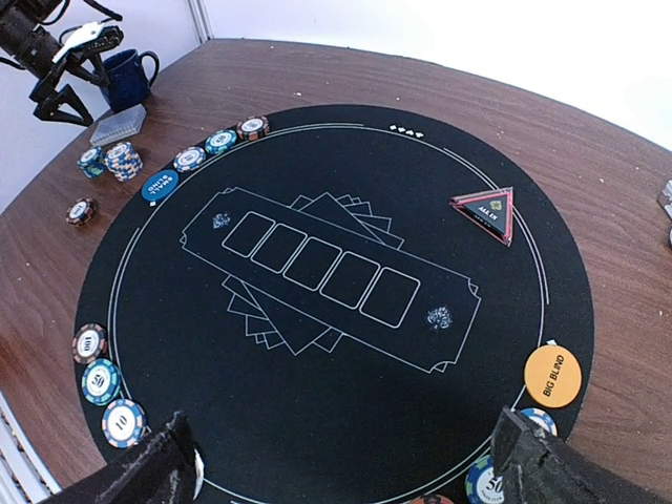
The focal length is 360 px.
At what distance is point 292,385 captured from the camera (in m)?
0.238

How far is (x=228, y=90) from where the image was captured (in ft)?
1.640

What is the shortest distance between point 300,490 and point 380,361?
0.350 ft

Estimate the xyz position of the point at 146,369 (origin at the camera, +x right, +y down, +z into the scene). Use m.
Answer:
(-0.158, 0.098, 0.249)

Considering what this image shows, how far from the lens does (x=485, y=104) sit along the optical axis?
1.407ft

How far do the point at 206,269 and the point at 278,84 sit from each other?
0.328 m

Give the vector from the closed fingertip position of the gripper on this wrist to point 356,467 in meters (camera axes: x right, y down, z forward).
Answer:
(0.008, 0.088, 0.110)

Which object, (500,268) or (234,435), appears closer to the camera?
(234,435)

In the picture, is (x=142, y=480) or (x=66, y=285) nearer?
(x=142, y=480)

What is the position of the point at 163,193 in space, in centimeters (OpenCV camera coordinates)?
(-19.9, -6.1, 36.2)

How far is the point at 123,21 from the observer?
52.0cm

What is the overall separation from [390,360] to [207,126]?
384mm

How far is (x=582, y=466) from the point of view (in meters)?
0.056

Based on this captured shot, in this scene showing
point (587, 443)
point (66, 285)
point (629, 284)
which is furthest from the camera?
point (66, 285)

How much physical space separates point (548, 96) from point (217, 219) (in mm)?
496

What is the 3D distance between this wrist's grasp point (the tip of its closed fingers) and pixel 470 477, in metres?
0.152

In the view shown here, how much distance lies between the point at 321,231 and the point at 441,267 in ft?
0.357

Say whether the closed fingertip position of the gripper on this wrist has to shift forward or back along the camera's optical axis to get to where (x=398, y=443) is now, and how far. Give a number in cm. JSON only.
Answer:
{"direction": "forward", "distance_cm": 11.7}

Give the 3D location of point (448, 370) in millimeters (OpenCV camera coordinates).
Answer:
(77, 86, 236)

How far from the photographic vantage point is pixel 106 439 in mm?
212

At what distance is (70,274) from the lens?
1.031ft

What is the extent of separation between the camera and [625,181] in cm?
33.5

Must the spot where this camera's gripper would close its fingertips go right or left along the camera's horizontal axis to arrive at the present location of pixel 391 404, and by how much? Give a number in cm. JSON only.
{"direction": "right", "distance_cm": 3.2}

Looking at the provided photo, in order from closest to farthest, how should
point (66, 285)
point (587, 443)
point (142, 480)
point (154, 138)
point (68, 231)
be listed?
point (142, 480)
point (587, 443)
point (66, 285)
point (68, 231)
point (154, 138)

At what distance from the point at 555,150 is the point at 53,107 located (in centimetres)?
63.6

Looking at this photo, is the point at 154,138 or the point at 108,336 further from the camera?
the point at 154,138

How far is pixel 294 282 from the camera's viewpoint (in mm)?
288
